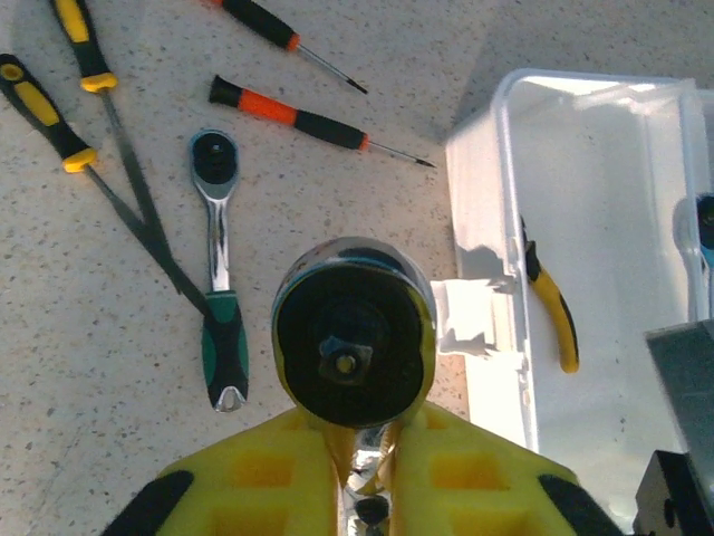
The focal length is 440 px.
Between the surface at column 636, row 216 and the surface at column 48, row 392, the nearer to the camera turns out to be the surface at column 48, row 392.
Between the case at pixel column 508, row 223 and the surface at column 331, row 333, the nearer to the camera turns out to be the surface at column 331, row 333.
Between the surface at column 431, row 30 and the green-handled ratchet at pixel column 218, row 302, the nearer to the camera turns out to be the green-handled ratchet at pixel column 218, row 302.
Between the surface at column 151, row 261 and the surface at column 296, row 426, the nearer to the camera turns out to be the surface at column 296, row 426.
